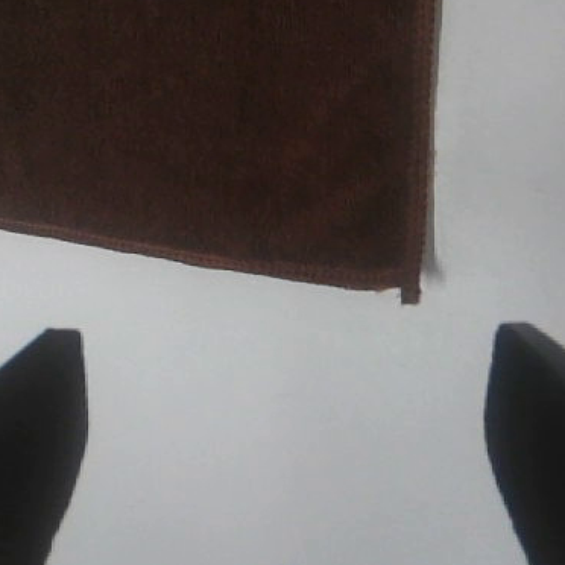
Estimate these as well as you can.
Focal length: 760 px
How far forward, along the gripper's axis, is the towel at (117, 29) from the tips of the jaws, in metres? 0.144 metres
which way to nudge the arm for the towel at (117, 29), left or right Left
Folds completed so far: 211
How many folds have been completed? 211 folds
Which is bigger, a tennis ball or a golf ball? A tennis ball
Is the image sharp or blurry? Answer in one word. Blurry
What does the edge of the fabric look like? It is finished with a stitched border in a slightly redder shade.
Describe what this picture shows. A dark brown cloth lies on a plain pale surface, with two dark gripper fingers visible at the lower left and right edges.
